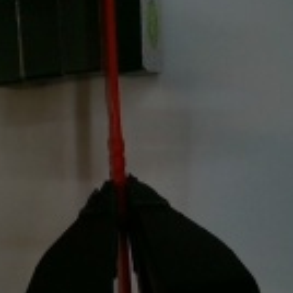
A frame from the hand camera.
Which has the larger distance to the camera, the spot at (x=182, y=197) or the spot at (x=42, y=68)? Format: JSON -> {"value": "spot at (x=182, y=197)"}
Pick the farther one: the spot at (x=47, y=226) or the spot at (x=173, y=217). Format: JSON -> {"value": "spot at (x=47, y=226)"}
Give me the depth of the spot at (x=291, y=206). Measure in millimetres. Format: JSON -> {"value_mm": 210}
